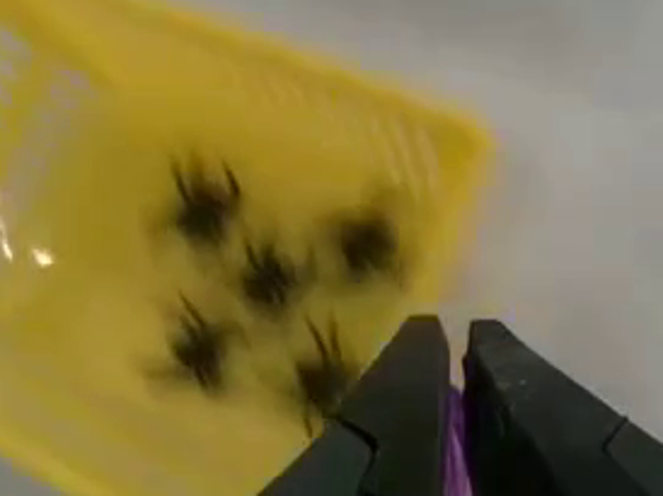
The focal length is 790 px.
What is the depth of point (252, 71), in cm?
19.8
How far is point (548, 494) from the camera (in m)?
0.069
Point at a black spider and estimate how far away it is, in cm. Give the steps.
Pixel: (209, 199)
Edges: (204, 245), (207, 175)
Size in the image = √((207 - 204)² + (245 - 175)²) = 70 px
Physical size ≈ 2.1 cm
Distance from the camera = focal length × physical size / size in the image = 790 × 2.1 / 70 = 23.7 cm
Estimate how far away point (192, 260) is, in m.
0.237
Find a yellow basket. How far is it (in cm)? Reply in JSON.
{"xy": [8, 272], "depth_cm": 24.6}
